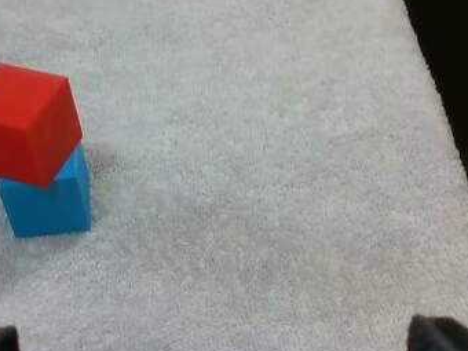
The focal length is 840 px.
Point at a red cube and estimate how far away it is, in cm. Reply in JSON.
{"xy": [18, 120], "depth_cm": 38.1}
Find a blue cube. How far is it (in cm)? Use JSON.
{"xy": [55, 209], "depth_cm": 42.1}
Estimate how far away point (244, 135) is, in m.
0.473
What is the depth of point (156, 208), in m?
0.440
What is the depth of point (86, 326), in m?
0.393
